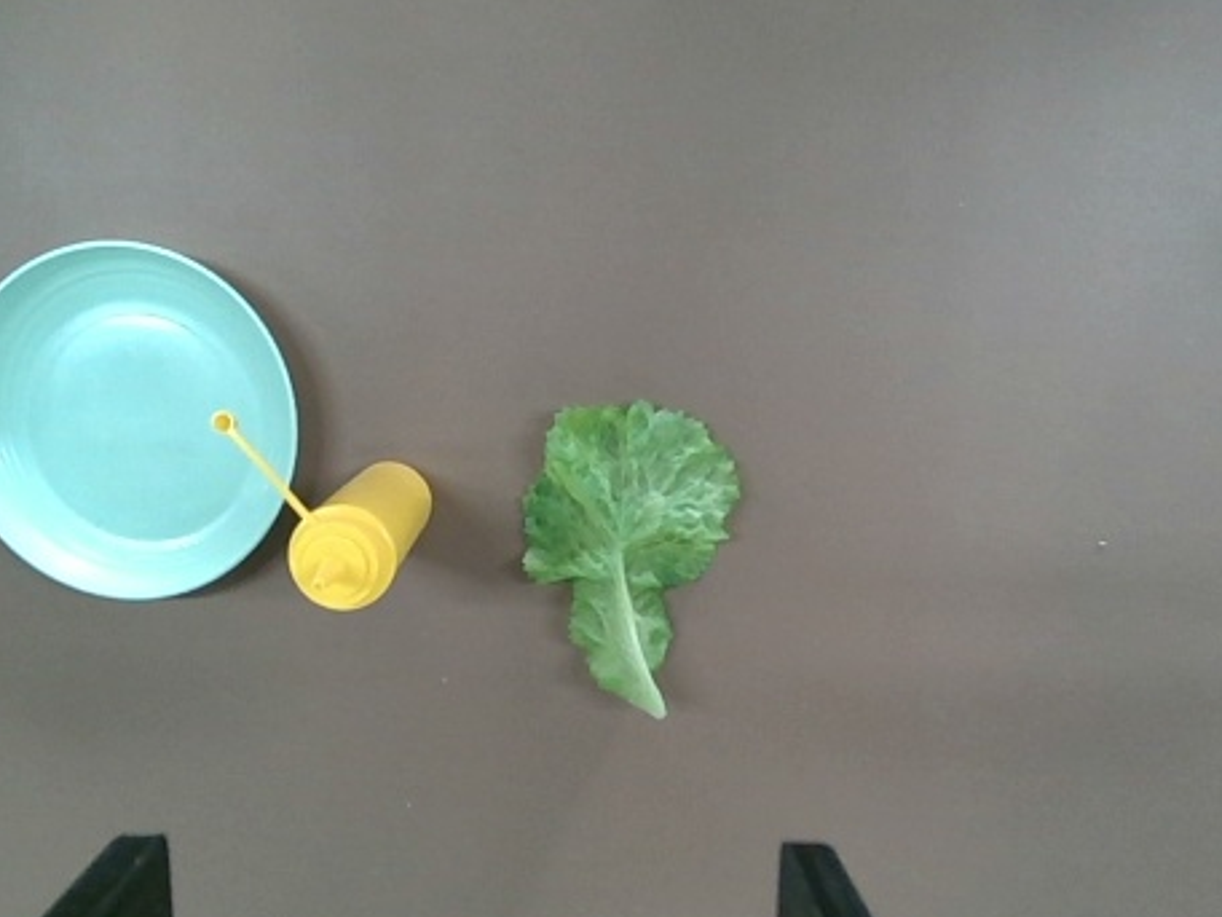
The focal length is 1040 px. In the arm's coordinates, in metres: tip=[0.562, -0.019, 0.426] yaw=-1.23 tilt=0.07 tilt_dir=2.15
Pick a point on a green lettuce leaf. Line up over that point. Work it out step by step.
Green lettuce leaf: at (628, 510)
Going straight down, the gripper lands at: (575, 499)
Offset right in the picture ≈ 0.028 m
Offset up in the picture ≈ -0.007 m
Picture right, in the arm's axes = (cos(yaw), sin(yaw)) = (cos(-1.23), sin(-1.23)) = (0.334, -0.942)
Picture up, in the arm's axes = (-sin(yaw), cos(yaw)) = (0.942, 0.334)
Move = offset right × picture right + offset up × picture up = 0.028 × (0.334, -0.942) + (-0.007) × (0.942, 0.334) = (0.003, -0.029) m
Goal = tip + move = (0.562, -0.019) + (0.003, -0.029) = (0.565, -0.048) m
Distance to move = √(0.003² + (-0.029)²) = 0.029 m
Lined up already (within 0.02 m)? 0.029 ≥ 0.02, so no
